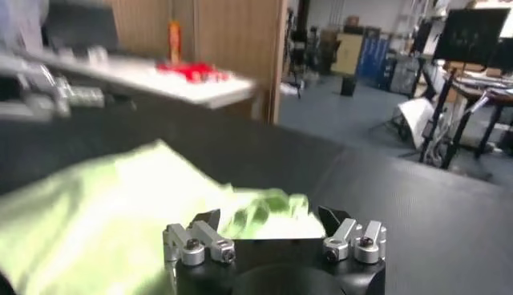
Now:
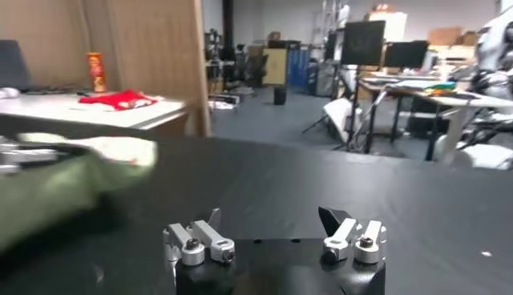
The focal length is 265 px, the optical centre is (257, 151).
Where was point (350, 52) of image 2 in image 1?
[448, 45]
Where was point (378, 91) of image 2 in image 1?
[478, 96]
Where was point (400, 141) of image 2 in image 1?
[488, 158]
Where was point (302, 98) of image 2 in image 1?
[373, 92]
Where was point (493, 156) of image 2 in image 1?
out of view
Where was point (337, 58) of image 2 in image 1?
[428, 52]
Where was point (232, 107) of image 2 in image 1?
[296, 92]
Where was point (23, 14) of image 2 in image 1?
out of view
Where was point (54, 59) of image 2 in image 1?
[140, 26]
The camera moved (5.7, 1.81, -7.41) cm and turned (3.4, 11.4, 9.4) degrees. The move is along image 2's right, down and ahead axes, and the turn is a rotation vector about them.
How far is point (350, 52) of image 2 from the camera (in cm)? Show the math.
Same point in image 1: (448, 45)
Lens distortion: small
Corrected for the turn = (448, 45) rotated by (-3.4, -11.4, -9.4) degrees = (359, 51)
Shift in x = 359 - 350 = 9 px, too small to triangulate
Estimated depth ≈ 208.5 cm
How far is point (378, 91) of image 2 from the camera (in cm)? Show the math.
Same point in image 1: (478, 96)
Lens distortion: small
Corrected for the turn = (478, 96) rotated by (-3.4, -11.4, -9.4) degrees = (390, 91)
Shift in x = 390 - 378 = 12 px
Pixels from centre = 390 - 257 = 133 px
Depth = (focal length × move right - pixels from centre × move ahead) / shift = (265 × 5.7 - 133 × (-7.41)) / 12 = (1510.5 - (-985.53)) / 12 = 2496.03 / 12 = 208.0 cm
